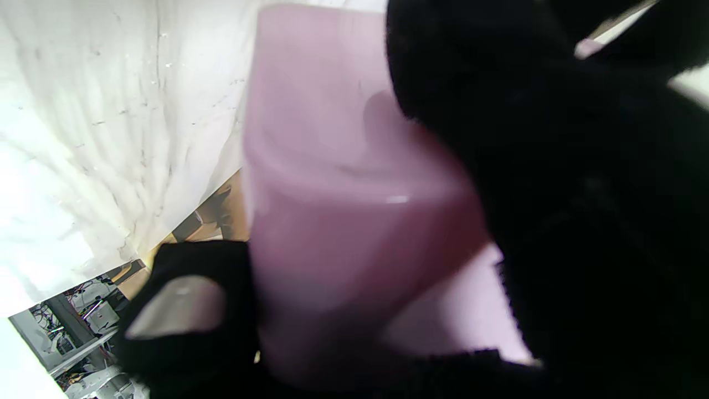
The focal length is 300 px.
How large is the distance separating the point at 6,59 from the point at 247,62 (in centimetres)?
17.4

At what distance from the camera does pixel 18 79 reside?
6.60 inches

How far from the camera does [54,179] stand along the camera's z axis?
10.42 inches

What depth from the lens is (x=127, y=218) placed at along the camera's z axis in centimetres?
44.8

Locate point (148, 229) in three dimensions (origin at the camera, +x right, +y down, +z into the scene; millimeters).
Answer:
(-381, 54, 560)

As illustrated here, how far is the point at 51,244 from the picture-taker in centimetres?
36.8

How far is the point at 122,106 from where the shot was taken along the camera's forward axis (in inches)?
9.47

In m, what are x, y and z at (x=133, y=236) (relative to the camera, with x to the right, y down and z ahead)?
(-0.395, 0.065, 0.540)

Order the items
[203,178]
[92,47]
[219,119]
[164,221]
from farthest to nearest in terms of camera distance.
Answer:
[164,221] > [203,178] > [219,119] > [92,47]

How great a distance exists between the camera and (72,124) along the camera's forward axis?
223 millimetres

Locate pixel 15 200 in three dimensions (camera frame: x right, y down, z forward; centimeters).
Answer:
(-29.2, 0.0, 25.5)

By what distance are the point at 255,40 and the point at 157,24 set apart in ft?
0.30

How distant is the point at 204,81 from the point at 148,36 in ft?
0.26

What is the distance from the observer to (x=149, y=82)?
0.24m

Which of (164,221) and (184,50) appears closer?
(184,50)

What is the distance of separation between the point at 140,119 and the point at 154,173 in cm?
13.2

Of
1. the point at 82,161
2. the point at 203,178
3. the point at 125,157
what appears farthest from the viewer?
the point at 203,178

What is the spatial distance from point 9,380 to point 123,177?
539mm

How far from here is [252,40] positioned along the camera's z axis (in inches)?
10.70

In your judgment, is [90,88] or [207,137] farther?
[207,137]

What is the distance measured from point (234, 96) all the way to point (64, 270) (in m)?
0.41

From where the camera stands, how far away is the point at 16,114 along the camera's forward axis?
7.32 inches
